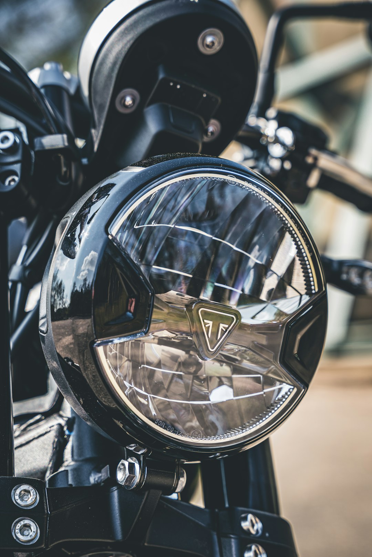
Query: How far back from the lens is the black fork tube seen at column 242, row 481?
Options: 1244 mm | 574 mm
Result: 574 mm
Query: Which object, the spot at column 250, row 62 or the triumph triangular badge seen at column 213, row 327, has more distance to the camera?
Options: the triumph triangular badge seen at column 213, row 327 | the spot at column 250, row 62
Result: the spot at column 250, row 62
Query: Quick one: depth of the spot at column 22, row 437?
Options: 2177 mm | 1380 mm | 555 mm | 875 mm
Result: 555 mm
Query: how far away is the black fork tube seen at column 242, row 481 from the triumph triangular badge seen at column 213, row 327
Options: 323 mm | 165 mm | 84 mm
Result: 165 mm
Query: At what distance from the camera does the spot at column 224, row 39 appear?
Options: 145 mm | 282 mm | 75 mm | 548 mm
Result: 548 mm
Query: What is the direct line distance between the spot at column 299, row 357 and the spot at column 224, row 39?
Options: 220 mm | 157 mm | 112 mm | 309 mm
Result: 220 mm
Query: Distance between the spot at column 250, row 62 and the spot at column 22, row 437 please
Options: 305 mm | 654 mm
Result: 305 mm
